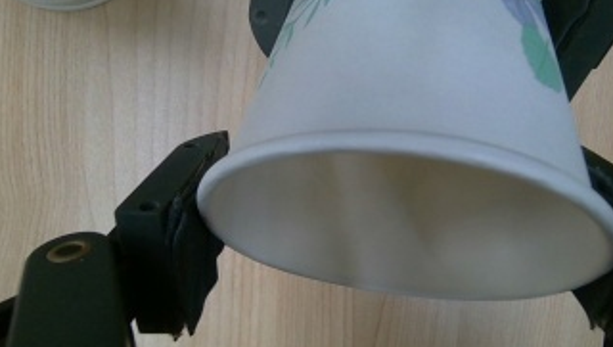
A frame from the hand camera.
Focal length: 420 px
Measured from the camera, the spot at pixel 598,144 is 196 mm away.
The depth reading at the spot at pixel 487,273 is 86 mm.
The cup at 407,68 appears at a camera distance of 50 mm.
